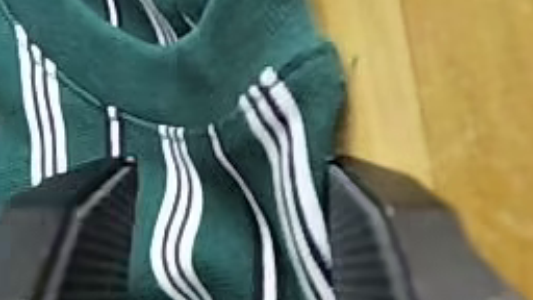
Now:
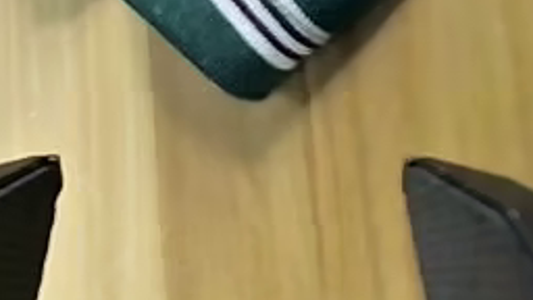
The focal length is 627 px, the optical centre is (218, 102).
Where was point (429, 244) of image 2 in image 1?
on the gripper
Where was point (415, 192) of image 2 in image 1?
on the gripper
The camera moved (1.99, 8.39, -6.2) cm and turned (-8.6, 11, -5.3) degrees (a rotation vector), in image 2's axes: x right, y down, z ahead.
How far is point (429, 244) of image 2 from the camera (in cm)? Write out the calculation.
Same point in image 1: it moves with the camera, so can't triangulate
Depth ≈ 9.0 cm
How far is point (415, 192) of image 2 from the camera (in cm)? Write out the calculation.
Same point in image 1: it moves with the camera, so can't triangulate
Depth ≈ 10.0 cm
